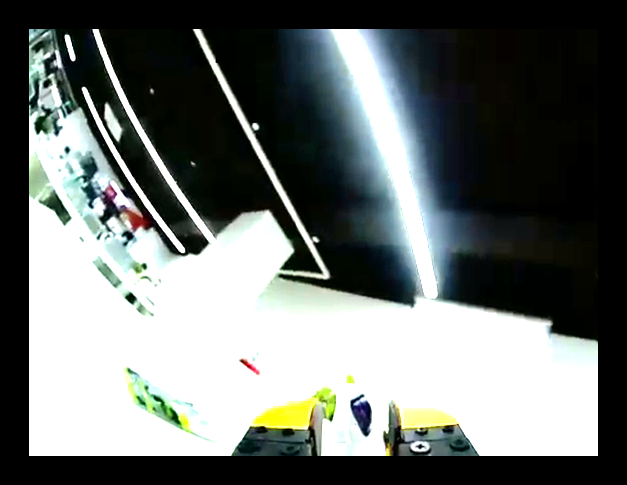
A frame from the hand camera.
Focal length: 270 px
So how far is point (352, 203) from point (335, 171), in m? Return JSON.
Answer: {"estimate_m": 0.41}
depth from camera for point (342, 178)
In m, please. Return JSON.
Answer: {"estimate_m": 2.68}
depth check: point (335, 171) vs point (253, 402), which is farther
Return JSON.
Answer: {"estimate": "point (335, 171)"}
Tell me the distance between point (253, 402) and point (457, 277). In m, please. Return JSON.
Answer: {"estimate_m": 2.83}
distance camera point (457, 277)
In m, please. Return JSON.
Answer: {"estimate_m": 2.62}
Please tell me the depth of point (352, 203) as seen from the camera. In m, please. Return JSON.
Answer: {"estimate_m": 2.82}
